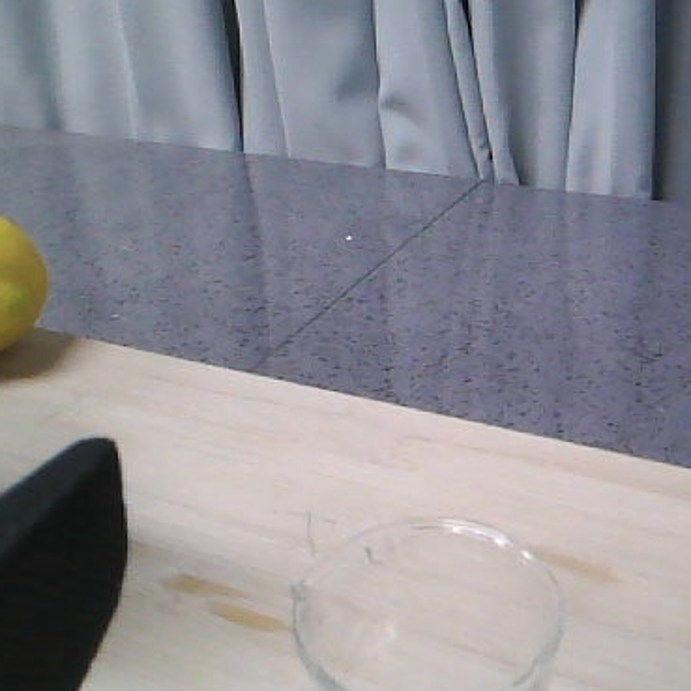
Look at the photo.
Want to know: the lemon or the cup @ 397,622, nearer the gripper tips?
Answer: The cup
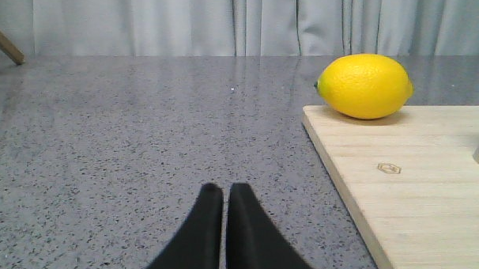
Want to know: the board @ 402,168 or the lemon, nearer the gripper tips?
Answer: The board
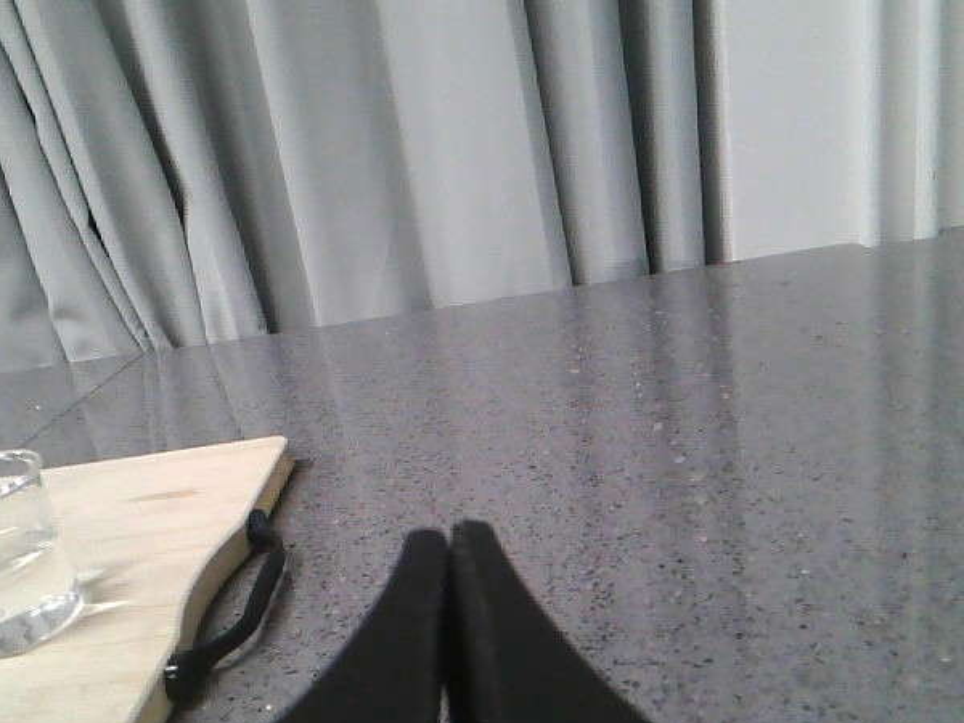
Want to know: the cup or the board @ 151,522, nearer the gripper tips?
Answer: The cup
